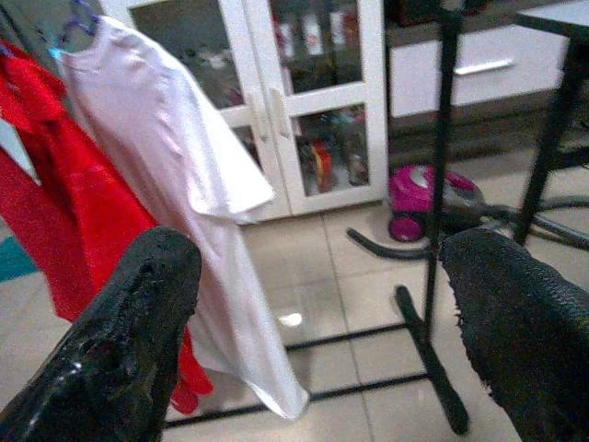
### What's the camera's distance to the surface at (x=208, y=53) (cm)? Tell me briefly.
Seen from the camera, the surface at (x=208, y=53) lies at a depth of 107.4 cm.

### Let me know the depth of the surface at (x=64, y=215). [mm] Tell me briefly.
Looking through the camera, the surface at (x=64, y=215) is about 428 mm away.

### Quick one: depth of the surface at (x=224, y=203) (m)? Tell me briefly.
The surface at (x=224, y=203) sits 0.419 m from the camera.

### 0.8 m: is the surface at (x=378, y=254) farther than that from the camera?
Yes.

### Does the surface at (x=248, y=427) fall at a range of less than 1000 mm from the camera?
Yes.

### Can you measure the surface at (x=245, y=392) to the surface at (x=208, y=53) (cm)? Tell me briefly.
The surface at (x=245, y=392) and the surface at (x=208, y=53) are 91.1 cm apart.

